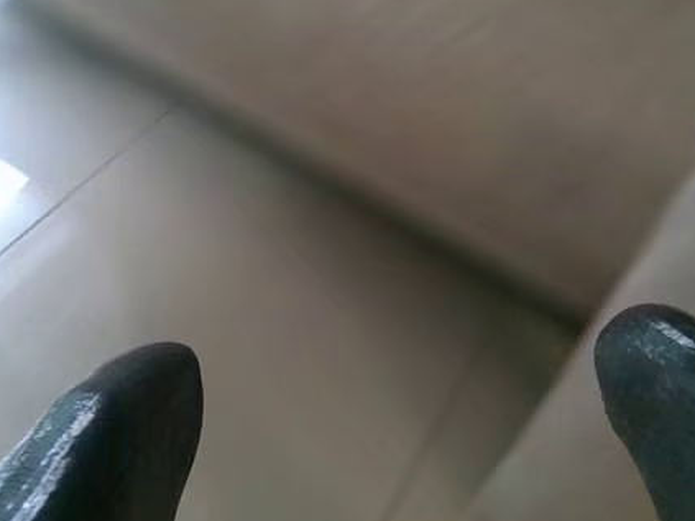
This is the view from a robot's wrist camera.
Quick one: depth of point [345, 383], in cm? 81.9 centimeters
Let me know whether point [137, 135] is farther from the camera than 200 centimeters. no
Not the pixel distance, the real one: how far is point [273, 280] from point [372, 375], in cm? 17.9 centimeters
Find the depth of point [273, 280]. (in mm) 868 millimeters
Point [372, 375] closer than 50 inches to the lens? yes
